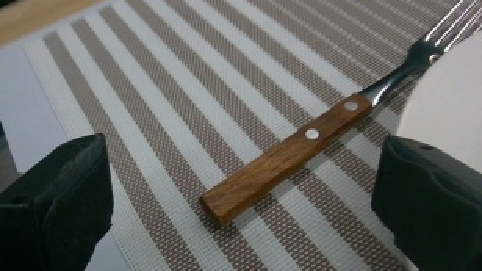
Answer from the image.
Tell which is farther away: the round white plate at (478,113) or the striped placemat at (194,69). the striped placemat
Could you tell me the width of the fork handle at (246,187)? around 1.5 cm
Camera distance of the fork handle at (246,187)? around 14.8 cm
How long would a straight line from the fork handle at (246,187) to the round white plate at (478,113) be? around 9.7 cm
